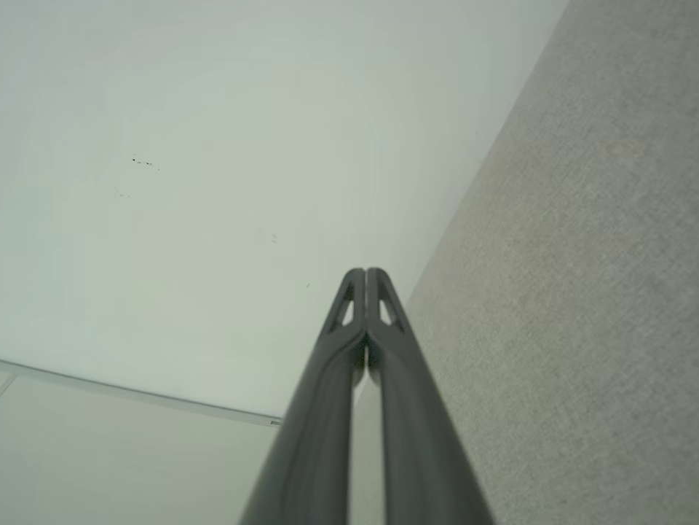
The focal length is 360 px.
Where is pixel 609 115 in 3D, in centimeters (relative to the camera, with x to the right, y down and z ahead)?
(16.1, -9.1, 20.9)

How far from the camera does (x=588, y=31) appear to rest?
253mm

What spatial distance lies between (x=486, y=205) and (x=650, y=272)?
0.201m

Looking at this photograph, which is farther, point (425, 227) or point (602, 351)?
point (425, 227)

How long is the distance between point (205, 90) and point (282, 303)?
1.502ft

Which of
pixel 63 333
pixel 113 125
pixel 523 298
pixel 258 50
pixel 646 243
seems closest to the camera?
pixel 646 243

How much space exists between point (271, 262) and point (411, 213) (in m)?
0.310

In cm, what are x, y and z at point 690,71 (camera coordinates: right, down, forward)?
(16.9, -9.5, 16.1)

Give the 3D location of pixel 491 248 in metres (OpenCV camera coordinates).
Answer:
(0.126, -0.013, 0.313)

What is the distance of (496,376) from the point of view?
258 mm

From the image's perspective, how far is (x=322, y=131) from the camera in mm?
587

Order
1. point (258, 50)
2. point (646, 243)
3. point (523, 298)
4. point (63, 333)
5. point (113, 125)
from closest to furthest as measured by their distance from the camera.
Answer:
point (646, 243) → point (523, 298) → point (258, 50) → point (113, 125) → point (63, 333)

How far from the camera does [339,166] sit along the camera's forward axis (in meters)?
0.619

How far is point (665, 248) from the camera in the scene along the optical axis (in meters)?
0.156

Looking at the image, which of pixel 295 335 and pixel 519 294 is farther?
pixel 295 335

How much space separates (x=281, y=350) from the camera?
938 millimetres

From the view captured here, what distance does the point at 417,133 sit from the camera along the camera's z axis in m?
0.571

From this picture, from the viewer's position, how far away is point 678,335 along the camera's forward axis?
0.142m

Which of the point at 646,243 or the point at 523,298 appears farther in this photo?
the point at 523,298

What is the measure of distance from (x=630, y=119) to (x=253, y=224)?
24.65 inches

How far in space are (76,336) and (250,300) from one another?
44.5 cm

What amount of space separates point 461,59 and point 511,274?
1.255 ft

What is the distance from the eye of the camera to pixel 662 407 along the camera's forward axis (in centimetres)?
14.2
